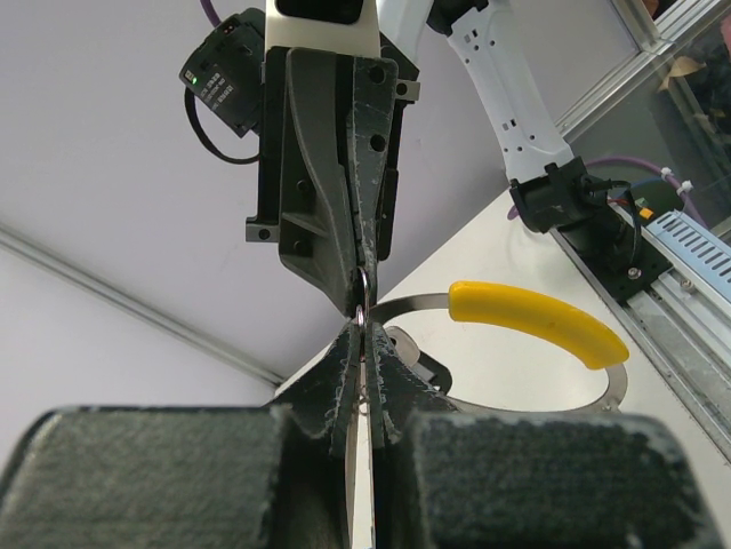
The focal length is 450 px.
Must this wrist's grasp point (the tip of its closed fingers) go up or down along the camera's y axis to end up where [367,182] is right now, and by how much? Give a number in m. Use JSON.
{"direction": "up", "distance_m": 0.059}

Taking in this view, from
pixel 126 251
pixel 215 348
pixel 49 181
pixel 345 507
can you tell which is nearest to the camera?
pixel 345 507

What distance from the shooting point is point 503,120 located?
49.8 cm

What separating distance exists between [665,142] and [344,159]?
814 millimetres

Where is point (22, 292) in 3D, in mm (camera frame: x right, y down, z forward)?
(-620, 24, 799)

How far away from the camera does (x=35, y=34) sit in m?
0.648

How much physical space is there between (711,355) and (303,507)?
0.500 m

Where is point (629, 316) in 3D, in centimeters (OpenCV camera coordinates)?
(29.8, 4.2, 50.2)

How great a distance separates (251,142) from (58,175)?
35.0 cm

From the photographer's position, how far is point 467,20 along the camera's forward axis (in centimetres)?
46.9

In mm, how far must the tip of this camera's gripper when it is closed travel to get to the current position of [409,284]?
731

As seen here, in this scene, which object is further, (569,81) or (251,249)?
(251,249)

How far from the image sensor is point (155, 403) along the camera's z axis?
2.810 feet

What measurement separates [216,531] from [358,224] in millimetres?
156

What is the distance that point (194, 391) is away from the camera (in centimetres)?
93.8

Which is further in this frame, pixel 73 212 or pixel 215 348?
pixel 215 348

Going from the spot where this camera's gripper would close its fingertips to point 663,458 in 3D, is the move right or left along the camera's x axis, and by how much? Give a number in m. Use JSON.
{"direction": "right", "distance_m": 0.022}

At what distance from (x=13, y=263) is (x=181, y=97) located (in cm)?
45.4

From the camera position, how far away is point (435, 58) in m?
0.719

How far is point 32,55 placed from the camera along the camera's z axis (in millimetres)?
664

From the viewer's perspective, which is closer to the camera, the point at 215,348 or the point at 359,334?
the point at 359,334

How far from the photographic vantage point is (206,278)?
0.933 meters

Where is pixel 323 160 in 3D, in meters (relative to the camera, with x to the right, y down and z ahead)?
(-0.018, -0.050, 0.188)

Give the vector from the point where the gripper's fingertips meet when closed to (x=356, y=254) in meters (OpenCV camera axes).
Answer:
(-0.004, -0.028, 0.026)

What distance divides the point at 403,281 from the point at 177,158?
47.2 cm

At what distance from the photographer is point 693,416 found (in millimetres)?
398

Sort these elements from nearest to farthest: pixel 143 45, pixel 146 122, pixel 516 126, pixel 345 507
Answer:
pixel 345 507
pixel 516 126
pixel 143 45
pixel 146 122
